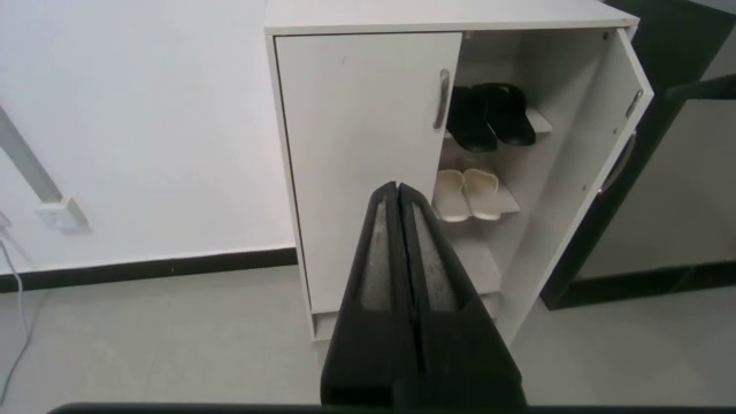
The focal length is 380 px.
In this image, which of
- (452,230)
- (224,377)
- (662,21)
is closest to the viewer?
(662,21)

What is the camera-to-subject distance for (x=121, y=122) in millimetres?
880

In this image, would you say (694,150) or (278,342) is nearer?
(694,150)

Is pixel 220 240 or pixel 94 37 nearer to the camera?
pixel 94 37

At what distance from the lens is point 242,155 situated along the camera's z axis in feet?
3.221

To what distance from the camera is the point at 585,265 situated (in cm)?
105.2

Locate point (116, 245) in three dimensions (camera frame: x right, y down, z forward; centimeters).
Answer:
(-74.2, 10.0, 112.5)

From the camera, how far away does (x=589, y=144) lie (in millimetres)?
715

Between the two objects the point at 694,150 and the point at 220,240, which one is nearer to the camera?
the point at 694,150

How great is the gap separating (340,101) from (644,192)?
2.529 feet

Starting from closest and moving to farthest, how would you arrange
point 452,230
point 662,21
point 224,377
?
point 662,21 → point 224,377 → point 452,230

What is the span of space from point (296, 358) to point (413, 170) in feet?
2.168

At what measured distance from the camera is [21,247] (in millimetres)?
1075

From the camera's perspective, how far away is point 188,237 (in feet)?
3.763

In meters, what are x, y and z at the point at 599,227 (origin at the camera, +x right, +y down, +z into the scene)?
(0.594, 0.038, 0.949)

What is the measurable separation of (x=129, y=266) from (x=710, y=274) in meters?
1.885

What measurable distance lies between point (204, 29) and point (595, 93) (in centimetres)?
77.3

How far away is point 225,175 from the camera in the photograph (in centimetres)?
101.6

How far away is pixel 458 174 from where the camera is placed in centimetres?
97.9

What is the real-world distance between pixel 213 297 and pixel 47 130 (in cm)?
60.7

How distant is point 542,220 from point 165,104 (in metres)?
0.911

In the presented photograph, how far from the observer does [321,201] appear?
721 millimetres

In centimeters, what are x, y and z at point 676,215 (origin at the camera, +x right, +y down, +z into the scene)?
(81.6, 0.9, 97.8)
